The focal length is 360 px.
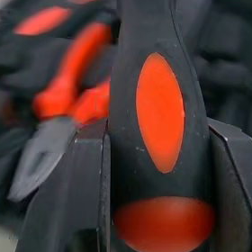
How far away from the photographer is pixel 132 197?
73mm

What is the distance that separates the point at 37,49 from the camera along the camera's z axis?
225 millimetres

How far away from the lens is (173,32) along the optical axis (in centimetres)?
9.5

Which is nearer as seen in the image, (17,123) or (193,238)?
(193,238)

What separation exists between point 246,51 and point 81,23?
110 mm

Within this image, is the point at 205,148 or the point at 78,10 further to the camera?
the point at 78,10

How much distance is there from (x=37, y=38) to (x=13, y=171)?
9.9 centimetres

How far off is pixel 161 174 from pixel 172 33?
0.041 m

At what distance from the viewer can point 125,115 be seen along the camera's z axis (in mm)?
81

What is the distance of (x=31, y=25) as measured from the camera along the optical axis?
9.37 inches

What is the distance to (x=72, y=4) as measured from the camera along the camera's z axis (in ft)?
0.831

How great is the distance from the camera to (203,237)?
0.248 ft

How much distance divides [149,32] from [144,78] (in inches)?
0.66

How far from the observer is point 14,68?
0.216 meters

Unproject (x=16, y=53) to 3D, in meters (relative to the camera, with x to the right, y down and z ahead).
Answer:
(-0.070, -0.046, 0.224)

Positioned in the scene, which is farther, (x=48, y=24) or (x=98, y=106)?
(x=48, y=24)

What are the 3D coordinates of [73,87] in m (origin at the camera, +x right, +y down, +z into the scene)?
(-0.029, -0.021, 0.197)
